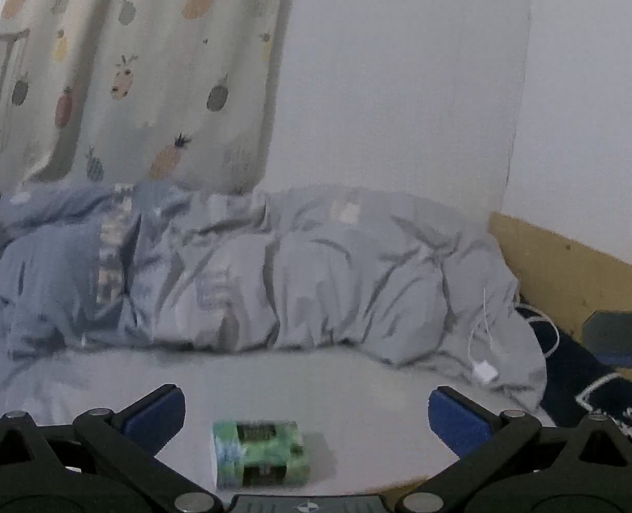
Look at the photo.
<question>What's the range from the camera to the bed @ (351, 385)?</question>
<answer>Approximately 77 centimetres</answer>
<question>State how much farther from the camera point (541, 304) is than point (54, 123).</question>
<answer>Approximately 17 centimetres</answer>
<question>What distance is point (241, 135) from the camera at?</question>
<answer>Approximately 122 centimetres</answer>
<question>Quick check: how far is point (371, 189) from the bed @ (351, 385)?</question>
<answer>Approximately 70 centimetres</answer>
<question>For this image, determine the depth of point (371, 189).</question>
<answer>Approximately 126 centimetres</answer>
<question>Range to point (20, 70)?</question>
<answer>Approximately 95 centimetres</answer>
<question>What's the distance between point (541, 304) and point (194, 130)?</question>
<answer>Approximately 133 centimetres</answer>
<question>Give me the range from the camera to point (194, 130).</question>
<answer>Approximately 118 centimetres</answer>
